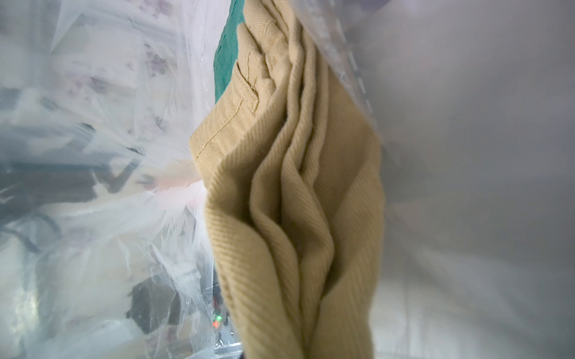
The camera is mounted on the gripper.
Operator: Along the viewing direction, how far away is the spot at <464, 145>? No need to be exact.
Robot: ~9 centimeters.
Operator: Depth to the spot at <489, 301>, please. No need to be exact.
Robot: ~9 centimeters.
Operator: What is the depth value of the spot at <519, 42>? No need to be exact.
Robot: ~8 centimeters.
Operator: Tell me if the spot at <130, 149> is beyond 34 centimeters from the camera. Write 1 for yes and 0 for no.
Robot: 1
